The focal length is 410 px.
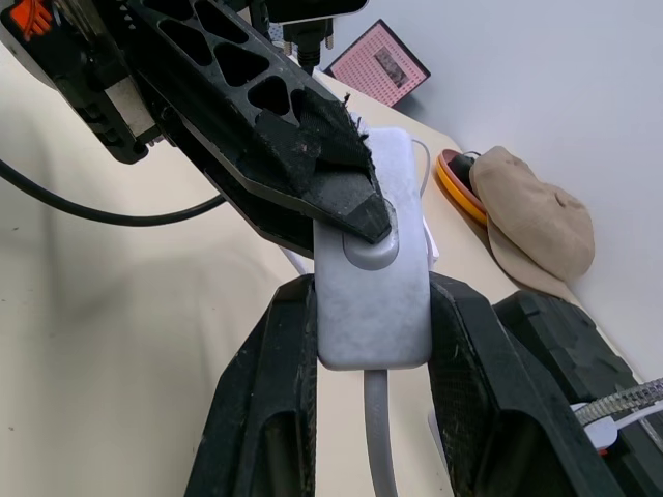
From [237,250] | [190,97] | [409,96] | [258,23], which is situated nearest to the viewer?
[190,97]

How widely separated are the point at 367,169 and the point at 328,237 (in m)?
0.018

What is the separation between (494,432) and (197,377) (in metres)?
0.167

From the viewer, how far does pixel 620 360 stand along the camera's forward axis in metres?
0.348

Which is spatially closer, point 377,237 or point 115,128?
point 377,237

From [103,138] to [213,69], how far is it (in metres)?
0.052

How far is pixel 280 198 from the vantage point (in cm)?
9.0

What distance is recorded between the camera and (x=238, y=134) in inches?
3.36

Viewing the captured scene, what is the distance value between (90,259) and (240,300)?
0.083 m

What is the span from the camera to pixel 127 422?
167 millimetres

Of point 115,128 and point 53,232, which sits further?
point 53,232

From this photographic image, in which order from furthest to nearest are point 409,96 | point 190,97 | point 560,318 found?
point 409,96 > point 560,318 > point 190,97

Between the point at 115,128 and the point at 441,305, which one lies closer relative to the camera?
the point at 441,305

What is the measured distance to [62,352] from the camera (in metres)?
0.172

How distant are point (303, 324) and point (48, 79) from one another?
89 millimetres

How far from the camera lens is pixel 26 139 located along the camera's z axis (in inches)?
9.48

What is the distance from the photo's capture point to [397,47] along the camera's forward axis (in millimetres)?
939

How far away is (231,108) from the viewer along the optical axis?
82 millimetres

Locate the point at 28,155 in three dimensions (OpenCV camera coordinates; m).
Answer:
(-0.172, -0.053, 0.233)

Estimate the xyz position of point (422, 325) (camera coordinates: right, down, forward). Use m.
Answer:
(0.020, 0.016, 0.084)

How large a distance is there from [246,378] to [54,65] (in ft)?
0.283

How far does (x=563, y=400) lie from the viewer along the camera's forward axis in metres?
0.060

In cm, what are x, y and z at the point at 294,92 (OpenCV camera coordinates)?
(-0.7, -3.3, 8.6)
